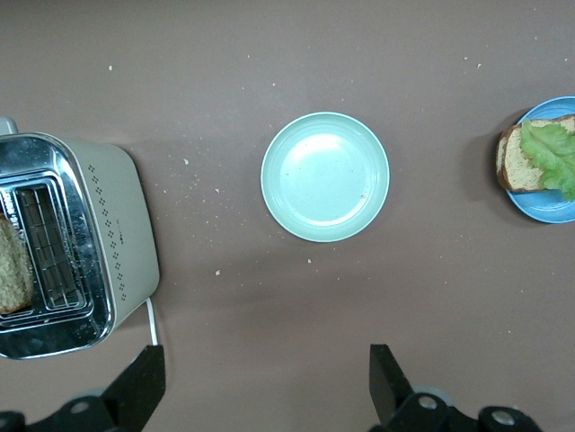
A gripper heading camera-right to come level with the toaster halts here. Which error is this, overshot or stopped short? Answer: overshot
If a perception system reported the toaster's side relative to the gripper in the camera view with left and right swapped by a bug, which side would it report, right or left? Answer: right
